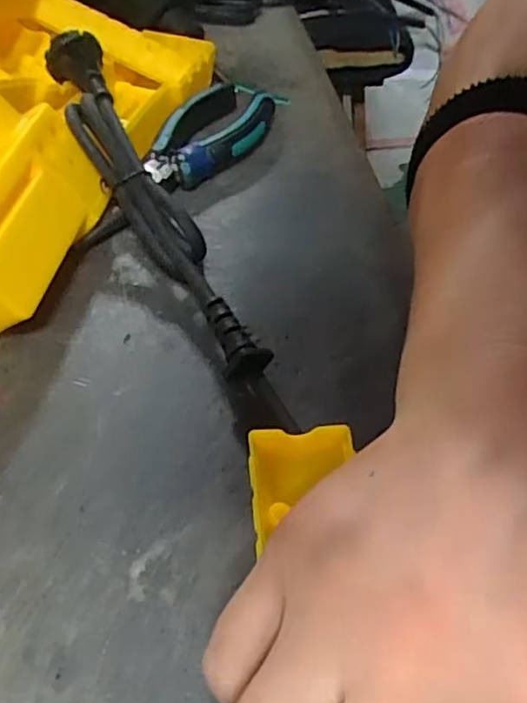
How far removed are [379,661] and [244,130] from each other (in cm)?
30.3

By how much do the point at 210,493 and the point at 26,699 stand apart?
8.4 cm

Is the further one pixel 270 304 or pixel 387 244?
pixel 387 244

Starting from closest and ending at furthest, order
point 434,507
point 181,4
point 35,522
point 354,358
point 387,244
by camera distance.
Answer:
1. point 434,507
2. point 35,522
3. point 354,358
4. point 387,244
5. point 181,4

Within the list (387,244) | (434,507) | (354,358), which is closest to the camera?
(434,507)

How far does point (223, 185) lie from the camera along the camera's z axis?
34.2 centimetres

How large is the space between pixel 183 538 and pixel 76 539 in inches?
1.46

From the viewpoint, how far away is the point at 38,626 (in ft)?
0.651

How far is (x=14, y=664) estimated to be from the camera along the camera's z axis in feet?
0.627

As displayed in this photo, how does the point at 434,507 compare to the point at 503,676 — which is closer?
the point at 503,676

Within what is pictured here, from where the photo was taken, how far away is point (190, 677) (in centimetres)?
19.3

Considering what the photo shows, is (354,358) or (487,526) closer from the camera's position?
(487,526)

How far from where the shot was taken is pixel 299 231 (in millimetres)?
328

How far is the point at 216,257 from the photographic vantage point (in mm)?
311

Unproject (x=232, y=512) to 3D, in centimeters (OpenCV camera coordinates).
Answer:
(-1.1, 5.8, 22.5)

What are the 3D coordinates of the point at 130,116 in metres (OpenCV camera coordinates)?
(-0.085, -0.150, 0.390)

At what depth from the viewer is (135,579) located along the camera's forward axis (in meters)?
0.209

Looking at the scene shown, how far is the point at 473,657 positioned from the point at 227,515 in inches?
4.86

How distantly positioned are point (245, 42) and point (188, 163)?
0.185 meters

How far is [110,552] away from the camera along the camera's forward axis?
21.4 centimetres

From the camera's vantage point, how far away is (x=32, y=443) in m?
0.239

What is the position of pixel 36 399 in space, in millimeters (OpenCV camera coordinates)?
(-93, 20, 252)

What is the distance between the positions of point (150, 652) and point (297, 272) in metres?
0.180
